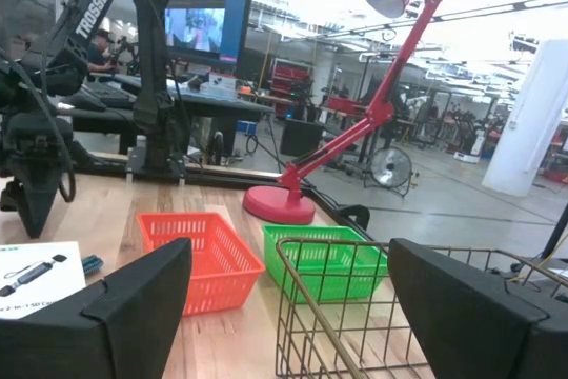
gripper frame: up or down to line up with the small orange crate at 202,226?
Move down.

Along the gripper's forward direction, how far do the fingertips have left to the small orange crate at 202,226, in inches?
I'd say 13.3 in.

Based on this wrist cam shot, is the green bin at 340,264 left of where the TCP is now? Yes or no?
No.

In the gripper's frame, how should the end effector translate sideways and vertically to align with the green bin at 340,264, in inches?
You'd move 4.0 in to the right and 8.2 in down.

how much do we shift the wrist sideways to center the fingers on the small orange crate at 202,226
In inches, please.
Roughly 3.6 in to the left.

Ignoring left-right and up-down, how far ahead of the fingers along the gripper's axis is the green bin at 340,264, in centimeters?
About 31.8 cm, forward only.

